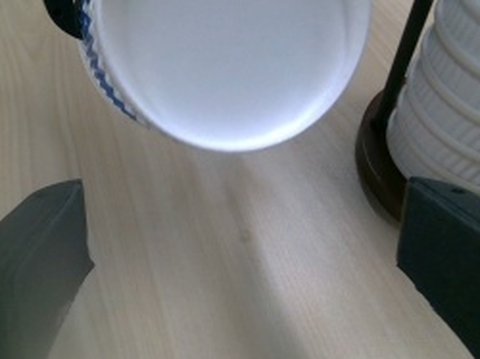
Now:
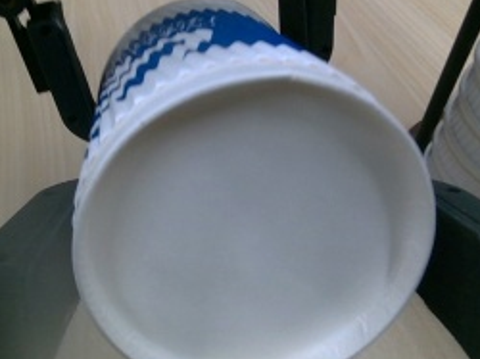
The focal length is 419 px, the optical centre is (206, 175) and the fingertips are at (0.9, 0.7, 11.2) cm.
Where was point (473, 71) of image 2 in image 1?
[433, 28]
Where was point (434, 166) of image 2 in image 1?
[399, 130]
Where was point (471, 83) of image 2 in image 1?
[432, 39]
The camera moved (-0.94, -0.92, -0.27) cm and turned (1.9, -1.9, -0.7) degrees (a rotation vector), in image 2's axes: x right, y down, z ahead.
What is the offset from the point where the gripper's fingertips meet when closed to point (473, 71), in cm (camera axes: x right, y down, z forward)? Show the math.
In image 1: (433, 28)
Lens distortion: small
Without the rotation = (433, 28) rotated by (-1.9, 1.9, 0.7) degrees = (450, 44)
Disparity in y = 44 - 71 = -27 px
Pixels from centre = 44 - 175 = -131 px
Depth = (focal length * move down - pixels from centre * move ahead) / disparity = (419 * (-0.92) - (-131) * (-0.27)) / (-27) = (-385.48 - 35.37) / (-27) = -420.85 / (-27) = 15.6 cm
Right of the camera = (x - centre x) * depth / focal length = (473 - 206) * 15.6 / 419 = 9.9 cm
Down from the camera = (y - centre y) * depth / focal length = (71 - 175) * 15.6 / 419 = -3.9 cm
Offset = (right, down, depth) - fingertips = (9.9, -3.9, 15.6) - (0.9, 0.7, 11.2) = (9.0, -4.6, 4.4) cm
Would closing now pinch that exact spot? no
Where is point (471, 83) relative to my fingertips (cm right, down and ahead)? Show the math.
In image 1: (432, 39)
Lens distortion: small
Without the rotation = (432, 39) rotated by (-1.9, 1.9, 0.7) degrees = (449, 55)
Disparity in y = 55 - 83 = -28 px
Pixels from centre = 55 - 175 = -120 px
Depth = (focal length * move down - pixels from centre * move ahead) / disparity = (419 * (-0.92) - (-120) * (-0.27)) / (-28) = (-385.48 - 32.4) / (-28) = -417.88 / (-28) = 14.9 cm
Right of the camera = (x - centre x) * depth / focal length = (471 - 206) * 14.9 / 419 = 9.4 cm
Down from the camera = (y - centre y) * depth / focal length = (83 - 175) * 14.9 / 419 = -3.3 cm
Offset = (right, down, depth) - fingertips = (9.4, -3.3, 14.9) - (0.9, 0.7, 11.2) = (8.5, -4.0, 3.7) cm
Would closing now pinch that exact spot? no
